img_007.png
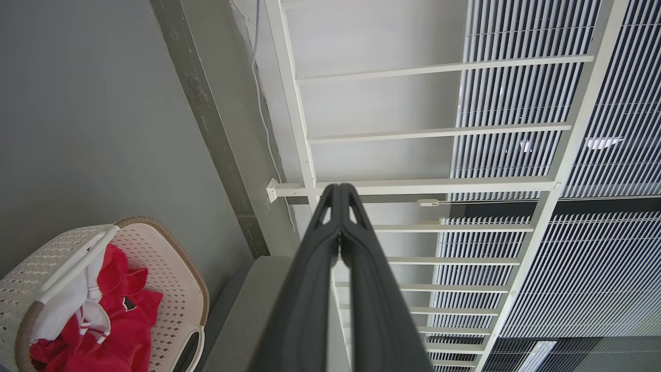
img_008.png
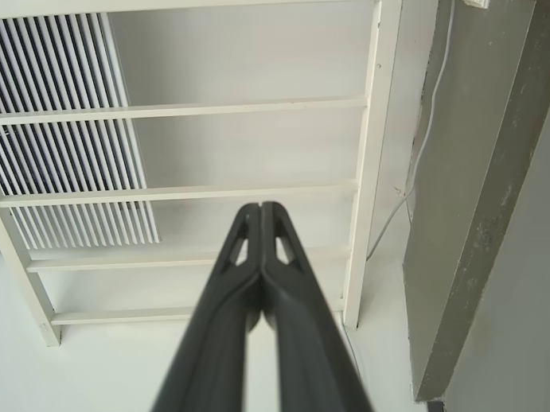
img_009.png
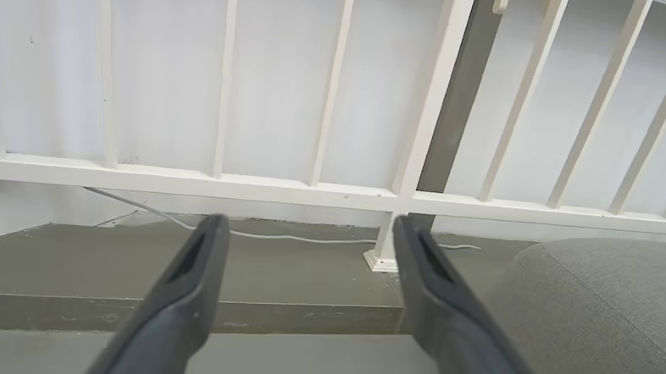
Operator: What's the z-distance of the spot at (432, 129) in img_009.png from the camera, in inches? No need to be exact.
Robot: The camera is 33 inches from the spot at (432, 129) in img_009.png.
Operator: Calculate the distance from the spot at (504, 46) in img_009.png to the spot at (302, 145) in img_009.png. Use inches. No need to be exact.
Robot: I'd say 21 inches.
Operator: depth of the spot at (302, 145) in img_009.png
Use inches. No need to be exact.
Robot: Somewhere near 41 inches.
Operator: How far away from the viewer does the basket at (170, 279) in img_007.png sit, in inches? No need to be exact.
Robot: The camera is 19 inches from the basket at (170, 279) in img_007.png.
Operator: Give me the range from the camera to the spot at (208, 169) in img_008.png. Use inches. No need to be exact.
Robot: Its depth is about 43 inches.
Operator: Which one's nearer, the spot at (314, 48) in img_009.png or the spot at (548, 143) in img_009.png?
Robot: The spot at (314, 48) in img_009.png is closer to the camera.
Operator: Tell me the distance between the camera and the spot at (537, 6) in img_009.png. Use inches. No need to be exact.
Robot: About 39 inches from the camera.
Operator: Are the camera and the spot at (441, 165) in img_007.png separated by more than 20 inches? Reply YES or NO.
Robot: YES.
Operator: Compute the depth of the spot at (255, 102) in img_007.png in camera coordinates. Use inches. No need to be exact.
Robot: Around 34 inches.
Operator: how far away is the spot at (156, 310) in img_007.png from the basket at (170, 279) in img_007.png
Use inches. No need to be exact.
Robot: It's about 3 inches.
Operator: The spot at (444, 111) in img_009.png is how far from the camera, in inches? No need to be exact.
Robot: Depth: 41 inches.
